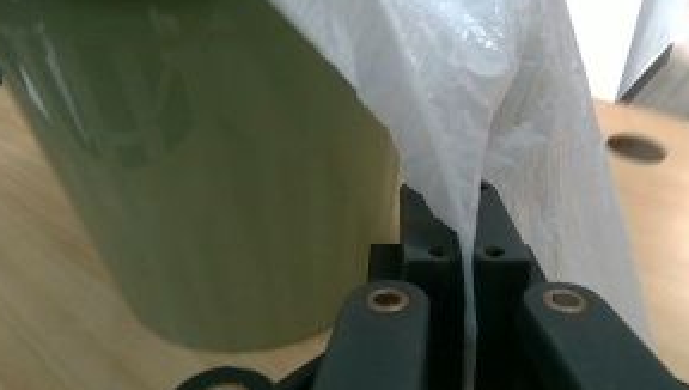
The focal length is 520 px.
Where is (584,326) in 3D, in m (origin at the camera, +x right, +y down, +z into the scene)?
(0.030, 0.017, 0.063)

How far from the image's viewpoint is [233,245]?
22.3 cm

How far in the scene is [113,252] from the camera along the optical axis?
24.6 centimetres

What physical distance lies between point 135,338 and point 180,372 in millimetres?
36

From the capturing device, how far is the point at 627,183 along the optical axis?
1.246 feet

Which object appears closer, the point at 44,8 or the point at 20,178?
the point at 44,8

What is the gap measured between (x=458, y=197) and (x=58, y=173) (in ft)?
0.630

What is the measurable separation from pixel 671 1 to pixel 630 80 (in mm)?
402

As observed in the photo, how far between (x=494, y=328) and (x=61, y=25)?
0.153 metres

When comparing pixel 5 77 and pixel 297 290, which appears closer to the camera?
pixel 5 77

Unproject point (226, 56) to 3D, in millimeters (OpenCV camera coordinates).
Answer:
(-37, -44, 167)

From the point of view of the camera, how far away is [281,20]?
163 millimetres

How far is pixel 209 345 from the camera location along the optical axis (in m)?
0.270

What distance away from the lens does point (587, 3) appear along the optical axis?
1.619 meters

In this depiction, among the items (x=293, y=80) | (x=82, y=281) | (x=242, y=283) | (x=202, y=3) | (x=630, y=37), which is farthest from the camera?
(x=630, y=37)

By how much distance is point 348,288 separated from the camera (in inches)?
10.71

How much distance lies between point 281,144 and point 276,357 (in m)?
0.124

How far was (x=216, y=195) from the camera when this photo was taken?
8.05 inches

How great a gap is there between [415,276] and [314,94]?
0.118m

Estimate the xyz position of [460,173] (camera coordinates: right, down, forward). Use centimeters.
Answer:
(2.2, -0.4, 9.8)

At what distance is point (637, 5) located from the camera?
1537 millimetres

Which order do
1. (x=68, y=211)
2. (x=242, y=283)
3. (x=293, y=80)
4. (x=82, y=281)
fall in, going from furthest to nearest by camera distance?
(x=68, y=211) > (x=82, y=281) > (x=242, y=283) > (x=293, y=80)
